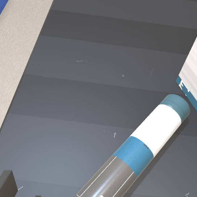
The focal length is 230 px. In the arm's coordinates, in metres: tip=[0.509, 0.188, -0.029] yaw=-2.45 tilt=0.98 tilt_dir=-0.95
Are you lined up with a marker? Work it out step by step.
Marker: at (137, 150)
Where the gripper would land, going straight down: (124, 184)
Offset right in the image ≈ 0.006 m
Offset up in the image ≈ 0.013 m
Image right, in the arm's axes = (cos(yaw), sin(yaw)) = (cos(-2.45), sin(-2.45)) = (-0.770, -0.638)
Image up, in the arm's axes = (-sin(yaw), cos(yaw)) = (0.638, -0.770)
Move = offset right * image right + offset up * image up = 0.006 * (-0.770, -0.638) + 0.013 * (0.638, -0.770) = (0.004, -0.014) m
Goal = tip + move = (0.509, 0.188) + (0.004, -0.014) = (0.513, 0.174) m
Distance to move = sqrt(0.004^2 + (-0.014)^2) = 0.015 m
Lined up (within 0.02 m)? 0.015 < 0.02, so yes
